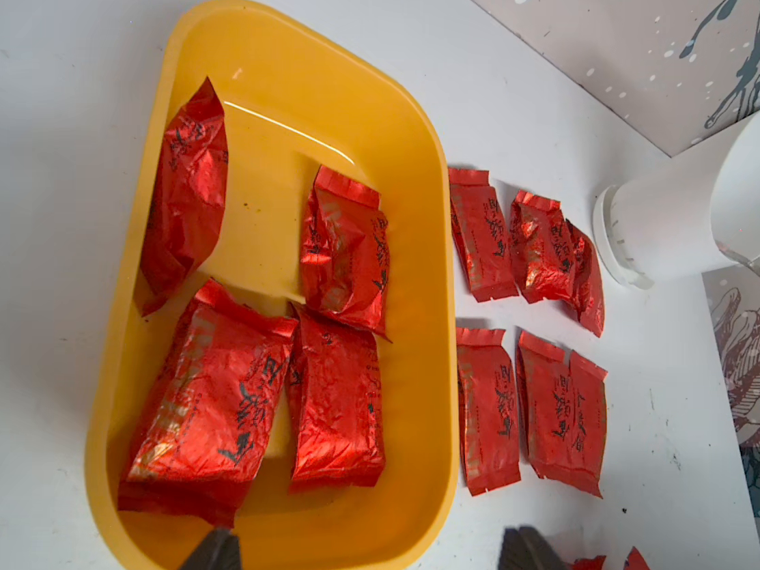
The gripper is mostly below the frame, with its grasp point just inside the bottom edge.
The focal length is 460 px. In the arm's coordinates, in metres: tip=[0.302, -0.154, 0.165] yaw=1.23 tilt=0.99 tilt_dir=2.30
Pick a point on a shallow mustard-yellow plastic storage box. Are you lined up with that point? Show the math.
Shallow mustard-yellow plastic storage box: at (315, 108)
Spot straight below the gripper: (189, 506)
Gap right in the picture ≈ 0.045 m
Gap up in the picture ≈ 0.211 m
Picture right, in the arm's axes = (cos(yaw), sin(yaw)) = (cos(1.23), sin(1.23)) = (0.334, 0.942)
Picture up, in the arm's axes = (-sin(yaw), cos(yaw)) = (-0.942, 0.334)
Move = gap right × picture right + gap up × picture up = 0.045 × (0.334, 0.942) + 0.211 × (-0.942, 0.334) = (-0.184, 0.113) m
New position = tip + move = (0.302, -0.154) + (-0.184, 0.113) = (0.118, -0.041) m
Distance to move = √((-0.184)² + 0.113²) = 0.216 m
Lined up (within 0.02 m)? 0.216 ≥ 0.02, so no
